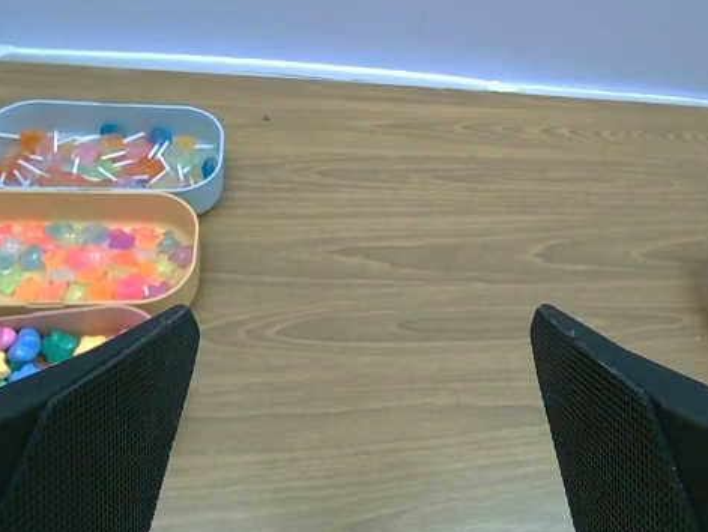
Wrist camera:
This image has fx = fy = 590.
The grey tray at (209, 187) and the candies at (66, 265): distance? Tell me briefly. -> Roughly 12 cm in a straight line.
How far would I have to move to get from the orange tray at (191, 277) to the spot at pixel (42, 111) in a straight line? Tell me briefly. -> Around 22 cm.
i need the depth for the orange tray at (191, 277)
Tell me briefly. -> About 44 cm from the camera.
Would the spot at pixel (669, 274) be farther from the viewpoint than the spot at pixel (382, 75)? -> No.
